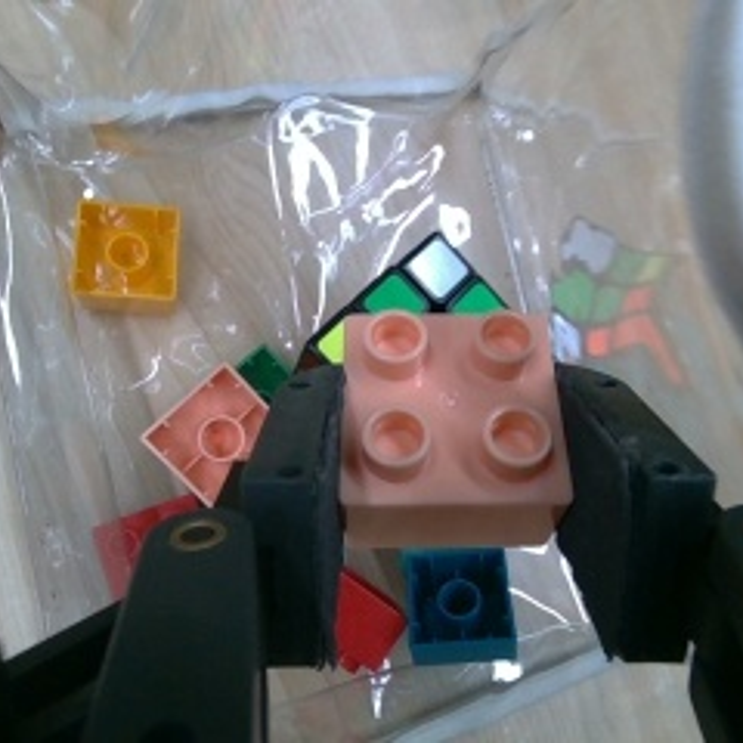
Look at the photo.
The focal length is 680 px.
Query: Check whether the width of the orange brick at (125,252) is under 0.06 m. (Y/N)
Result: Y
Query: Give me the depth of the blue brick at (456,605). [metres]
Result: about 0.212 m
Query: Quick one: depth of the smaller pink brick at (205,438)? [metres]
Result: about 0.193 m
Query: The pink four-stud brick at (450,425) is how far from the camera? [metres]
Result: about 0.092 m
